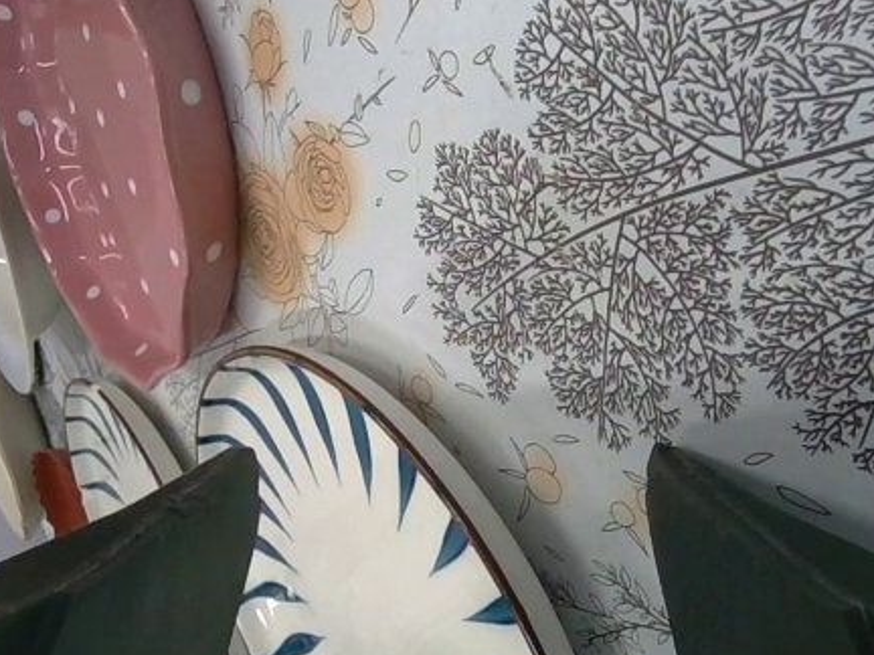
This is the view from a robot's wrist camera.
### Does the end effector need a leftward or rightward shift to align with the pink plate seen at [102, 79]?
Easy: left.

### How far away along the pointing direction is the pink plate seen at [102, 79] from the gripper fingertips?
About 0.176m along the axis.

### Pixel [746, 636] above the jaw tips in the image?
No.

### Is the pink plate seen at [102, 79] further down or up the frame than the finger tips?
The pink plate seen at [102, 79] is further up in the frame.

